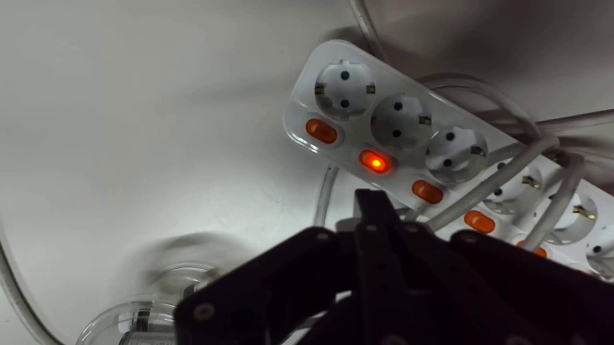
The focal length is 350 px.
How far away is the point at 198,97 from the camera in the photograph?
0.282 meters

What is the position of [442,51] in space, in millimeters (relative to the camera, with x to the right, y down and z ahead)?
(104, -96, 275)

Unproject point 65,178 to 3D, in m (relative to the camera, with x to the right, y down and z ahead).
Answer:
(-0.204, 0.004, 0.295)

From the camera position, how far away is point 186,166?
11.53 inches

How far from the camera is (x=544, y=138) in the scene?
0.728 ft

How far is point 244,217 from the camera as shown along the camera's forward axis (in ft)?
0.985

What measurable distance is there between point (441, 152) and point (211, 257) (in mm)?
207

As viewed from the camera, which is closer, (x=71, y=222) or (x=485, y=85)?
(x=485, y=85)

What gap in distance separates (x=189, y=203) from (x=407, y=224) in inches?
8.54

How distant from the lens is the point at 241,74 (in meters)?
0.279

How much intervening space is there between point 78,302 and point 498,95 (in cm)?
39.5

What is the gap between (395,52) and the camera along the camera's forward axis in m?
0.276

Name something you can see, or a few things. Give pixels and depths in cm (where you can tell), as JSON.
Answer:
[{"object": "pale cable", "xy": [490, 186]}, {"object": "end switch", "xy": [321, 131], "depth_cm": 24.3}]

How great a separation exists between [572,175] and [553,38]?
12.4 cm

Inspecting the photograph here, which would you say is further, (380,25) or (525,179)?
(380,25)

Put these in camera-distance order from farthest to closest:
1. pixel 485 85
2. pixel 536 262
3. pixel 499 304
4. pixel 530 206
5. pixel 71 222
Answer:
pixel 71 222, pixel 485 85, pixel 530 206, pixel 536 262, pixel 499 304

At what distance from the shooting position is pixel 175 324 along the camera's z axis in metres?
0.080

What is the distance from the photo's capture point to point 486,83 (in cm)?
27.4
